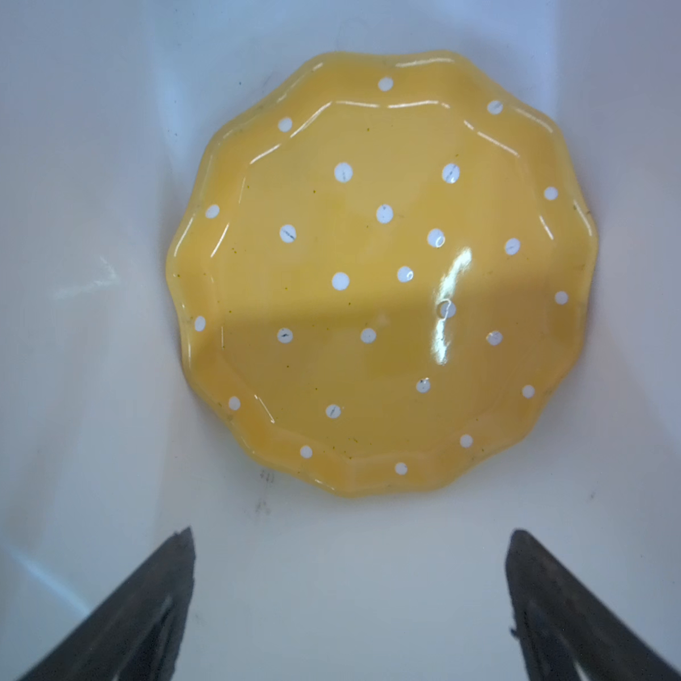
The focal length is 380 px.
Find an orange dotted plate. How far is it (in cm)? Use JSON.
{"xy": [382, 271], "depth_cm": 19.0}
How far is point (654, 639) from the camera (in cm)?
14.2
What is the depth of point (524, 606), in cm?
8.6
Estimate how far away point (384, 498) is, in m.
0.214
